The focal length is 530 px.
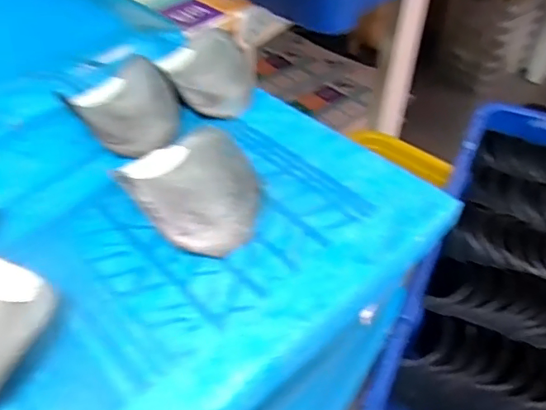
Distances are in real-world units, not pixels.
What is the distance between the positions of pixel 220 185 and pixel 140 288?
115 millimetres

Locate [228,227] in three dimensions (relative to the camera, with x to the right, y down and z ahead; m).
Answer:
(-0.037, 0.019, 0.434)

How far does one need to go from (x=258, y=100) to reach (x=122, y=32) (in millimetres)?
248

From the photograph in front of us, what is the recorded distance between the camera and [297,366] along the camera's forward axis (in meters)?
0.38

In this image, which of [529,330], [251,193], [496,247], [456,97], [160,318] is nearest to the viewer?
[160,318]

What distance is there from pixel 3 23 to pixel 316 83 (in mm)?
1191

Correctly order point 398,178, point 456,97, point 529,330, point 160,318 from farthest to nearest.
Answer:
point 456,97 > point 529,330 > point 398,178 > point 160,318

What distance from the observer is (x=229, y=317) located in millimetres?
381

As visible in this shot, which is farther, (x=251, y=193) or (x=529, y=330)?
(x=529, y=330)

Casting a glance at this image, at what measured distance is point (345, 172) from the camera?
0.49m

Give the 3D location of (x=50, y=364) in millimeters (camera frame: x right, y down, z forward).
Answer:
(-151, 108, 350)

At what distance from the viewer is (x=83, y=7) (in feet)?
2.51

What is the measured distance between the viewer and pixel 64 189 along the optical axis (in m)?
0.47

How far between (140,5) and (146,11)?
0.02m

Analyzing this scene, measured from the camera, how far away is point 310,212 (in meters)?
0.46

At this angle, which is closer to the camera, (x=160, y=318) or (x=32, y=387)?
(x=32, y=387)

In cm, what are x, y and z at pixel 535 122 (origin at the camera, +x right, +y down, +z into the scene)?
(44.5, -14.0, 93.1)

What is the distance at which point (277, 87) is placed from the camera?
1.81 m

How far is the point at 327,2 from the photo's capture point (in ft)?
2.22

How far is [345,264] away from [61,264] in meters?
0.22

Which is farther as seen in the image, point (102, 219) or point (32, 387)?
point (102, 219)

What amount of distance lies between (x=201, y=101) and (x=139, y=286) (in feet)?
0.79

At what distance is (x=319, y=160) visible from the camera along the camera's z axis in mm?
508
